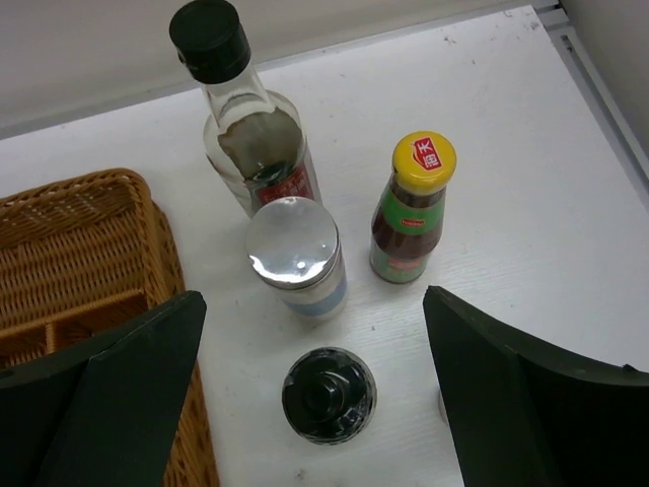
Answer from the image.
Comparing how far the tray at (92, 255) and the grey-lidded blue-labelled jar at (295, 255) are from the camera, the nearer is the grey-lidded blue-labelled jar.
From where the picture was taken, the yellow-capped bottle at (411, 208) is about 23.1 cm away.
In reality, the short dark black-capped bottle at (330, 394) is 6.0 cm wide.
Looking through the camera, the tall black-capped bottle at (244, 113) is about 20.8 cm away.
